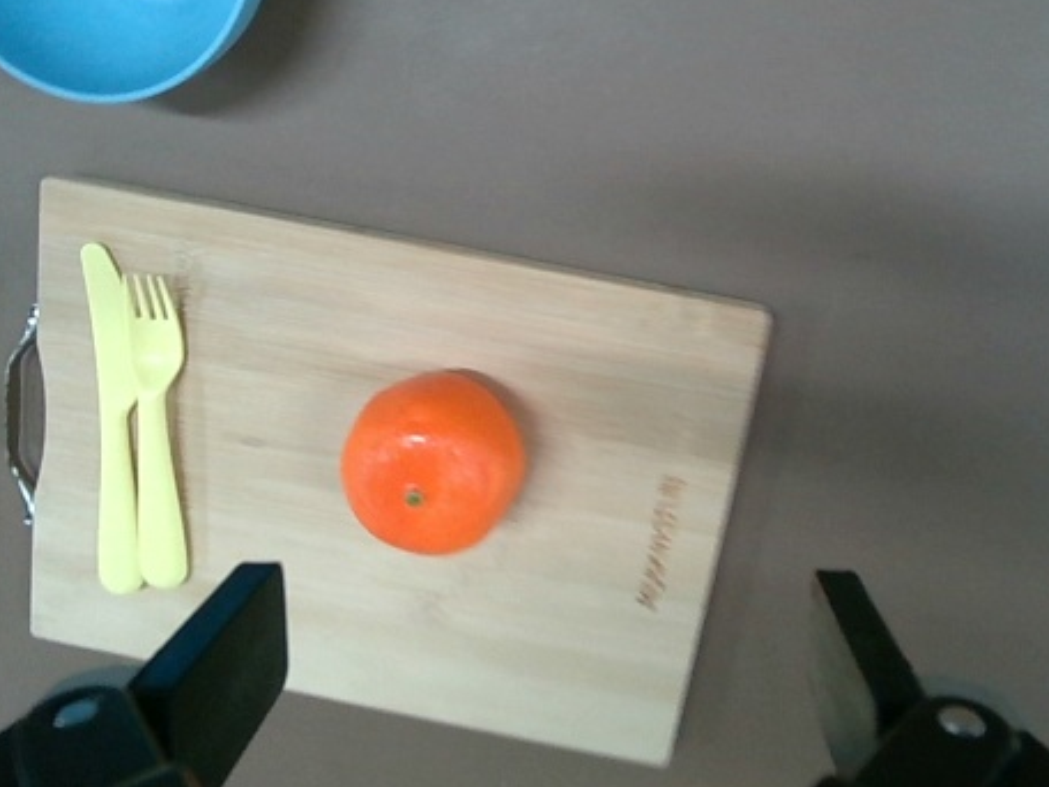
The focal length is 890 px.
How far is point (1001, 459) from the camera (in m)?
0.410
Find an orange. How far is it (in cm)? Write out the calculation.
Pixel: (433, 461)
Edge pixels: (350, 506), (517, 423)
Size in pixels = √((517 − 350)² + (506 − 423)²) = 186 px
Physical size ≈ 7.5 cm
Distance from the camera = focal length × physical size ÷ size in pixels = 890 × 7.5 ÷ 186 = 35.9 cm
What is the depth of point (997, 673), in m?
0.433
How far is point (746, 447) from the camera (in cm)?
41.6
